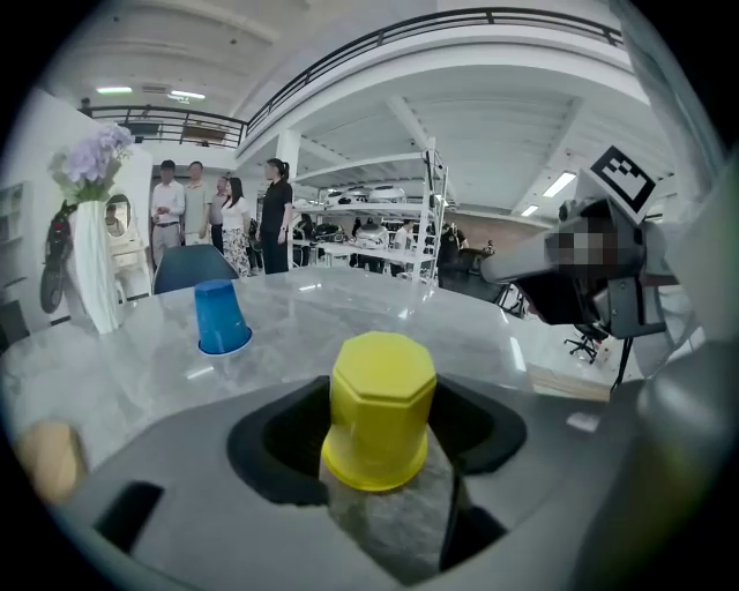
<question>Please tell me the depth of the surface at (x=405, y=151) as seen from the camera. Answer in a sentence.</question>
<answer>Along the camera's viewing axis, the surface at (x=405, y=151) is 9.3 feet out.</answer>
<question>Estimate depth: the surface at (x=312, y=208). Answer in a sentence.</question>
<answer>In this image, the depth of the surface at (x=312, y=208) is roughly 6.3 feet.</answer>
<question>What distance is the surface at (x=487, y=152) from the camera at? Answer in a sentence.</question>
<answer>The range from the camera to the surface at (x=487, y=152) is 7.3 feet.</answer>
<question>camera to the surface at (x=449, y=436) distance pls
Answer in a sentence.</question>
<answer>In this image, the depth of the surface at (x=449, y=436) is roughly 0.2 feet.</answer>
<question>What's the 3D distance the surface at (x=487, y=152) to the surface at (x=449, y=436)? Answer in a sentence.</question>
<answer>The distance from the surface at (x=487, y=152) to the surface at (x=449, y=436) is 12.4 feet.</answer>
<question>In this image, is the surface at (x=360, y=177) over 14 feet away from the camera? (Y/N)</question>
<answer>N</answer>
<question>Which of these is closer to the viewer: the surface at (x=440, y=281) or the surface at (x=233, y=305)? Answer in a sentence.</question>
<answer>Looking at the surface at (x=440, y=281) and the surface at (x=233, y=305), what sits nearer the lens is the surface at (x=233, y=305).</answer>
